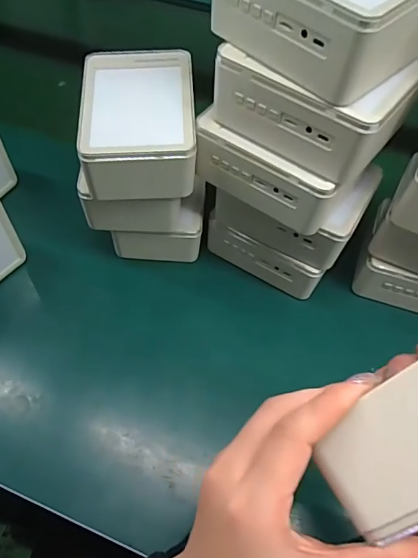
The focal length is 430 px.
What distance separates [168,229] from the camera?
475 millimetres

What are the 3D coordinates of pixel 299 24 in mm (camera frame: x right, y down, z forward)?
(57, -164, 327)

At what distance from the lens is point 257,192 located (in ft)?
1.370

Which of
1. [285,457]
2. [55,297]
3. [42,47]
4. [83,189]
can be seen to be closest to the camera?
[285,457]

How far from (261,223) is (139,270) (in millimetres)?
162

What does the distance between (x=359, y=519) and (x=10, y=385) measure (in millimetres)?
377

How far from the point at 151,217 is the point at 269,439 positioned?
31.8cm

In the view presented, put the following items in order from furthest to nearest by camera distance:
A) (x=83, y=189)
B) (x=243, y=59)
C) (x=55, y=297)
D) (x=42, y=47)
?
(x=42, y=47) → (x=55, y=297) → (x=83, y=189) → (x=243, y=59)

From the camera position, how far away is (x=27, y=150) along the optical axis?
0.593m

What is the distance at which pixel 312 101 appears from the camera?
0.348 m

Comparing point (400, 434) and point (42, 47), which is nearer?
point (400, 434)

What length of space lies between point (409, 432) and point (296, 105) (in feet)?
0.853

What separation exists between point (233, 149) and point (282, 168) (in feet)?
0.159

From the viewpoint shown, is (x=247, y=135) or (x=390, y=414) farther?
(x=247, y=135)

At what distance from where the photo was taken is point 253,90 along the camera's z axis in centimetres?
37.1

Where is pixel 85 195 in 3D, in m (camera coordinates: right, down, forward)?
(-0.125, -0.080, 0.432)

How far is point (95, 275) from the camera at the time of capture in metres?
0.525

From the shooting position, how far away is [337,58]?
31.8 centimetres

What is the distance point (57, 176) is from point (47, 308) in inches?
7.34

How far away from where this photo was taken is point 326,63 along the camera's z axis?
326 millimetres

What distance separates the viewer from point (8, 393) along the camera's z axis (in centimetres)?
43.0

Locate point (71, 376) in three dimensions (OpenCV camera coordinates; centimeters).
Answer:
(-16.7, 11.8, 48.9)

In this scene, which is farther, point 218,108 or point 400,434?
point 218,108
